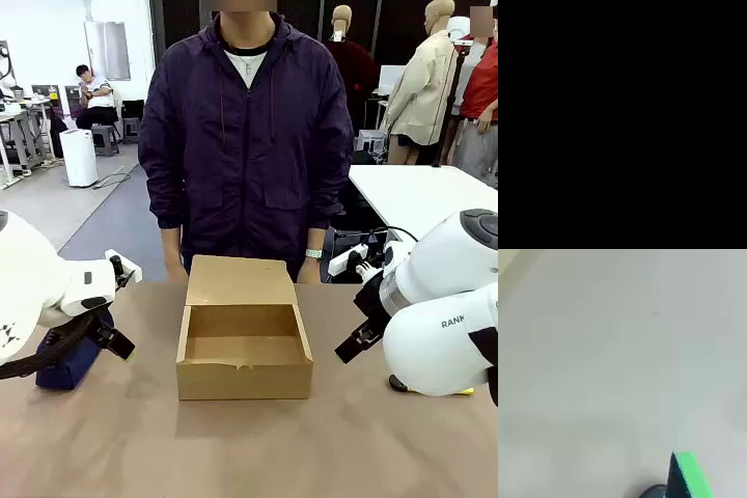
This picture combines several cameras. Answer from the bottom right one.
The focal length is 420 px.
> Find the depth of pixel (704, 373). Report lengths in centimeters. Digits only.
30
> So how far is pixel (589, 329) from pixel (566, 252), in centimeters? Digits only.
5
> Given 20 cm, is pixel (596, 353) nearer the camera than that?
nope
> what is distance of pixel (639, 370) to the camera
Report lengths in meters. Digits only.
0.28
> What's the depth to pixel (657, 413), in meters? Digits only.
0.28
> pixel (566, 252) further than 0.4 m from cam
nope
